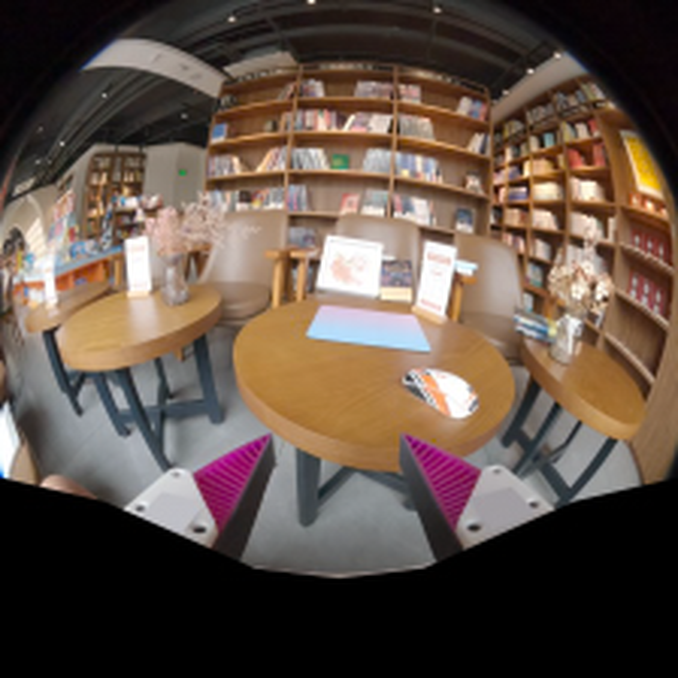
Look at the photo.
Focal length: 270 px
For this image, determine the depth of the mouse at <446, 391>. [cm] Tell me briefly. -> Around 36.0 centimeters.
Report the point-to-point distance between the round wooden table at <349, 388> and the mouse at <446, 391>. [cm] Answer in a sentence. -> It's about 14.6 centimeters.
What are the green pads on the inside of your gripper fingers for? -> The pads on your gripper fingers are magenta, not green.
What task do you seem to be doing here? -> Perhaps moving the mouse-shaped item or the mat
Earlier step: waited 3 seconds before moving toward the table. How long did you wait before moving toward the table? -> 3 seconds
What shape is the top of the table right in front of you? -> Round
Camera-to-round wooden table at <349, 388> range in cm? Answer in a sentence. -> It's 39.9 centimeters away.
